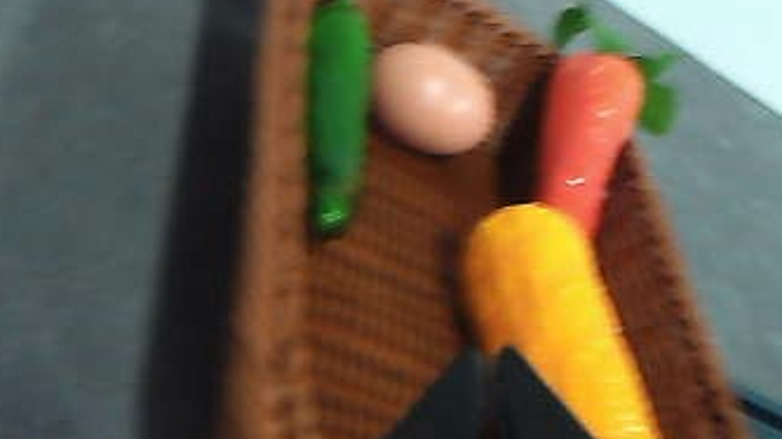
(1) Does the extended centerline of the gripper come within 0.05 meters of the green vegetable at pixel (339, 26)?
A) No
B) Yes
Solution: A
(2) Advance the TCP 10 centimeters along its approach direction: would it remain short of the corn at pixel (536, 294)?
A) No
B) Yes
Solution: B
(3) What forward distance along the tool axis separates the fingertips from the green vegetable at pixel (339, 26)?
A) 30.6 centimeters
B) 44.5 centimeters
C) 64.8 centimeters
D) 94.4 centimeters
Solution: A
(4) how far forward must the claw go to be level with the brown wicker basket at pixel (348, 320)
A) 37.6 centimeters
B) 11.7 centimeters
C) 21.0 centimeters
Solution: C
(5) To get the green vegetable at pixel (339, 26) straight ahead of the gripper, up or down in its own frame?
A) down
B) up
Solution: A
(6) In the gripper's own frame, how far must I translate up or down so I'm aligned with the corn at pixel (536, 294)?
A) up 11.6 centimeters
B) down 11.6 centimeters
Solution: B
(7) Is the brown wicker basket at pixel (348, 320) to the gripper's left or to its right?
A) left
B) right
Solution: A
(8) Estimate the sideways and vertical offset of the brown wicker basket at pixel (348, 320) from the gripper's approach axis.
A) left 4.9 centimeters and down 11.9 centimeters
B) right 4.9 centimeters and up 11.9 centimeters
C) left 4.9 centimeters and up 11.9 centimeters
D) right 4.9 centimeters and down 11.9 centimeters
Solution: A
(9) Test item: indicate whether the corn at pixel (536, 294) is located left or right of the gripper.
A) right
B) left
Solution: A
